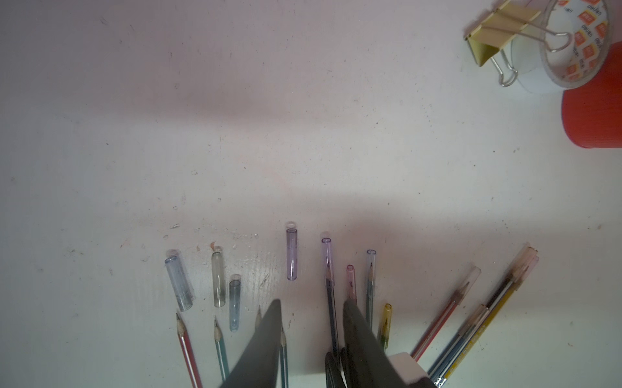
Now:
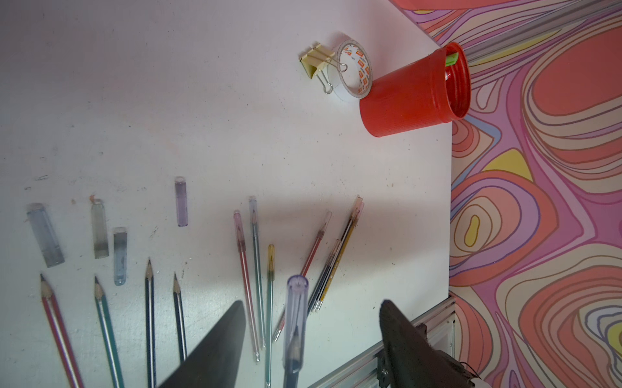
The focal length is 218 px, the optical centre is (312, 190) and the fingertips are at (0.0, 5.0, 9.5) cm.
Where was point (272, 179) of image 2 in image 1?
[399, 222]
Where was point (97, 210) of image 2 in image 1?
[216, 259]
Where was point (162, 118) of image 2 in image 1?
[276, 154]
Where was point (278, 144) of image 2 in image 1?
[414, 174]
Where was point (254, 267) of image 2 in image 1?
[364, 327]
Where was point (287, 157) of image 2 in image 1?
[425, 191]
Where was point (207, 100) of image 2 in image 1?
[327, 124]
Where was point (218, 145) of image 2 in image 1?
[335, 182]
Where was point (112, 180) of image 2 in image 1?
[229, 227]
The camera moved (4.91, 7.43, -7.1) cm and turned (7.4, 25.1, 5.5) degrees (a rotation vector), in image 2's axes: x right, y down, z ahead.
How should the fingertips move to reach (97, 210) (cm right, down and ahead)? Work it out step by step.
Same point in image 1: (216, 259)
Lens distortion: small
Without the rotation = (216, 259) rotated by (-7.4, -25.1, -5.5) degrees = (62, 347)
Shift in y = 347 - 210 = 137 px
Pixels from centre = 347 - 190 = 157 px
Depth = (focal length * move down - pixels from centre * move ahead) / shift = (218 * 7.43 - 157 * (-7.1)) / 137 = (1619.74 - (-1114.7)) / 137 = 2734.44 / 137 = 20.0 cm
Right of the camera = (x - centre x) * depth / focal length = (97 - 312) * 20.0 / 218 = -19.7 cm
Down from the camera = (y - centre y) * depth / focal length = (210 - 190) * 20.0 / 218 = 1.8 cm
From the fingertips = (right, down, depth) - fingertips = (-19.7, 1.8, 20.0) - (0.0, 5.0, 9.5) = (-19.7, -3.2, 10.5) cm
Between the fingers? no
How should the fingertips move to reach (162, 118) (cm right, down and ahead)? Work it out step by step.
Same point in image 1: (276, 154)
Lens distortion: small
Without the rotation = (276, 154) rotated by (-7.4, -25.1, -5.5) degrees = (161, 188)
Shift in y = 188 - 118 = 70 px
Pixels from centre = 188 - 190 = -2 px
Depth = (focal length * move down - pixels from centre * move ahead) / shift = (218 * 7.43 - (-2) * (-7.1)) / 70 = (1619.74 - 14.2) / 70 = 1605.54 / 70 = 22.9 cm
Right of the camera ~ -15.8 cm
Down from the camera ~ -7.2 cm
From the fingertips = (right, down, depth) - fingertips = (-15.8, -7.2, 22.9) - (0.0, 5.0, 9.5) = (-15.8, -12.2, 13.4) cm
Between the fingers? no
